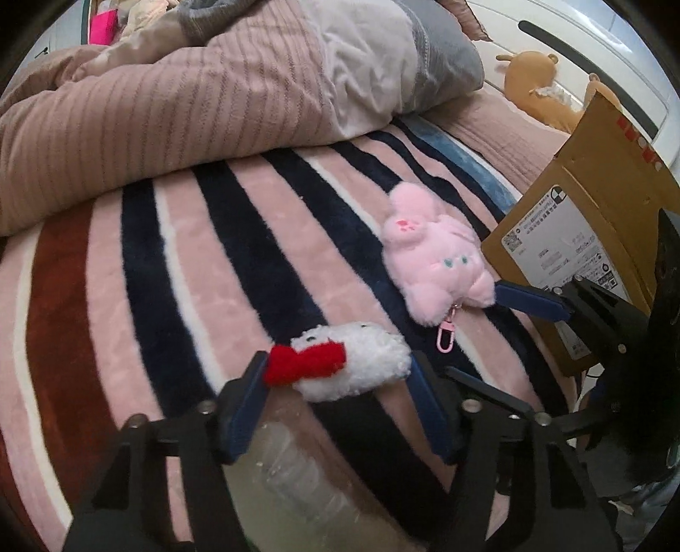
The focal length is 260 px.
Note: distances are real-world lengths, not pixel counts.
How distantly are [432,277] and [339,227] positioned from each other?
0.251ft

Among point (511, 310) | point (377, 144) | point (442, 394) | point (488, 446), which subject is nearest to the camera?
point (488, 446)

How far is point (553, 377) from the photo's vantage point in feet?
0.510

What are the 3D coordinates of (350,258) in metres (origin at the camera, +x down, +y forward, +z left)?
(-0.012, 0.173, -0.007)

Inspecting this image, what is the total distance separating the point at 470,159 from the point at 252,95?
31.1cm

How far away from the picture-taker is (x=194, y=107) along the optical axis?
143 millimetres

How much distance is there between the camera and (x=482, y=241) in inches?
8.75

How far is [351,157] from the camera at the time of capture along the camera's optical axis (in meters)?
0.244

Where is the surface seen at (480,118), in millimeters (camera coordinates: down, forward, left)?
(-269, 334, -235)

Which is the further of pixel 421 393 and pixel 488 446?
pixel 421 393

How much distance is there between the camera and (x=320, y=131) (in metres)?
0.219

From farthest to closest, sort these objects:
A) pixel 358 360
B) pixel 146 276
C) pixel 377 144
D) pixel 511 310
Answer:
pixel 377 144 → pixel 511 310 → pixel 146 276 → pixel 358 360

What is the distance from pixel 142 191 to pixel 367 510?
0.901 feet

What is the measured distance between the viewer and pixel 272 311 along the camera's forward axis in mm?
140

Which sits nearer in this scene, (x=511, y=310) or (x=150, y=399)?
(x=150, y=399)

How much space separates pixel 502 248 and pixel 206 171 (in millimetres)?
263

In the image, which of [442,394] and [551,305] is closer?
[442,394]

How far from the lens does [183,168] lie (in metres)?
0.191

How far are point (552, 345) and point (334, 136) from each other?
282mm

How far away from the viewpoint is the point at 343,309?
151 millimetres

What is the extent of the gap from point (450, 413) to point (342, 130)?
258 mm

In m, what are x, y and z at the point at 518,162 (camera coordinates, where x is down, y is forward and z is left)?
(-0.183, 0.312, -0.279)

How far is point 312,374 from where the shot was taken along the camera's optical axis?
101mm
